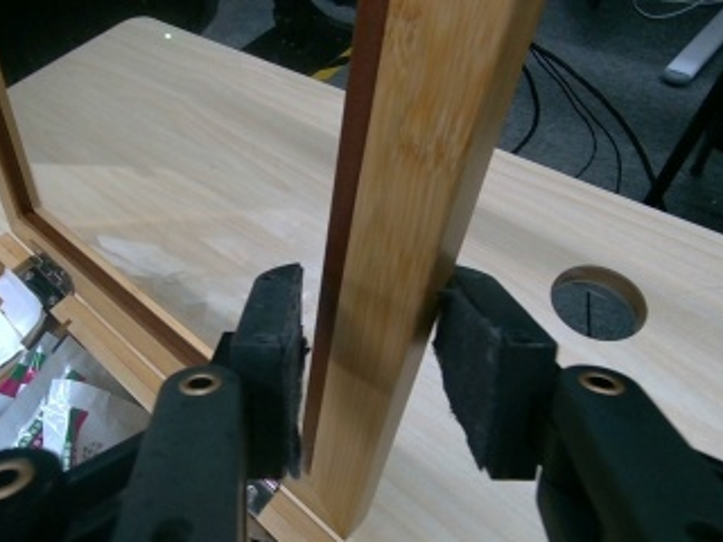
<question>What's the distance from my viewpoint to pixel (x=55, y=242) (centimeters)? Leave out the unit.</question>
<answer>21.9</answer>
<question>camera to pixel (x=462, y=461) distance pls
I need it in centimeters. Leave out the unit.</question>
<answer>23.8</answer>
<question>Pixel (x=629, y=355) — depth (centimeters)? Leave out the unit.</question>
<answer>26.6</answer>
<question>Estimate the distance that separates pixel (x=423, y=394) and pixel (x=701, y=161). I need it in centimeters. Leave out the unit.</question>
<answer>116.3</answer>
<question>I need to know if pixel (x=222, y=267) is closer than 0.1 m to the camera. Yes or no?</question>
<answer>no</answer>
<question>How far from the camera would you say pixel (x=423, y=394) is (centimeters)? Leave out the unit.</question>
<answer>25.9</answer>
